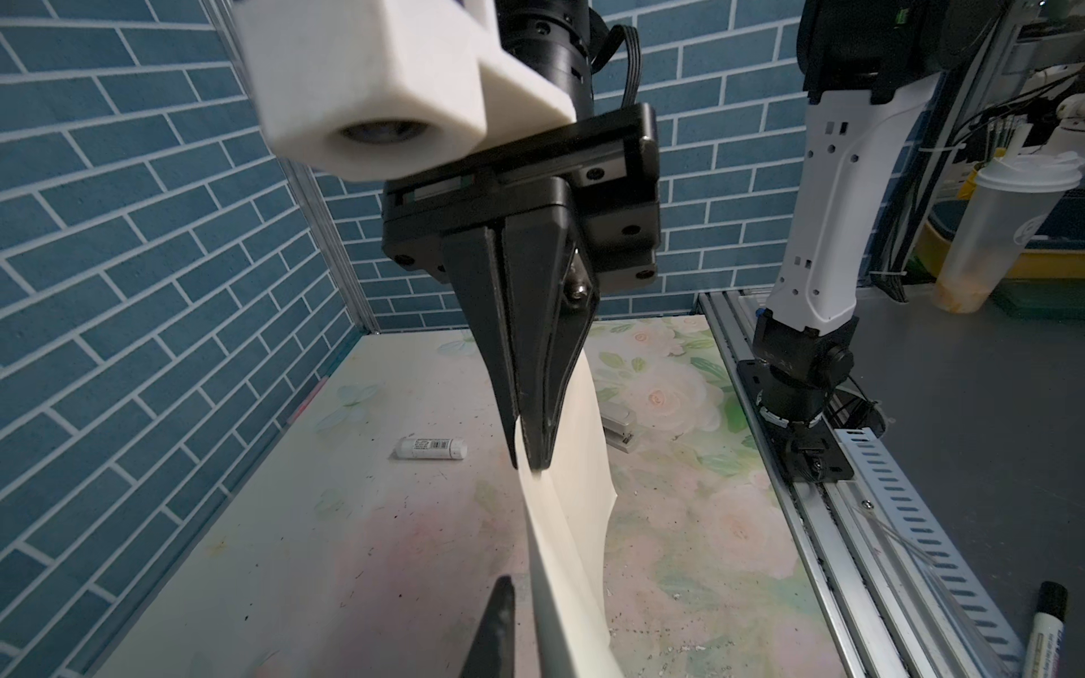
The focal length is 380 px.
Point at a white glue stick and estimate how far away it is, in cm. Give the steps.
Pixel: (431, 448)
Opposite edges: (395, 448), (467, 449)
Apparent size = √((467 - 395)² + (449 - 448)²) = 72 px
True size ≈ 10.5 cm
Depth = focal length × true size / apparent size = 380 × 10.5 / 72 = 55.4 cm
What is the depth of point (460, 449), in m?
0.522
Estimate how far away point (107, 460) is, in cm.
43.5
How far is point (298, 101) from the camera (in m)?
0.061
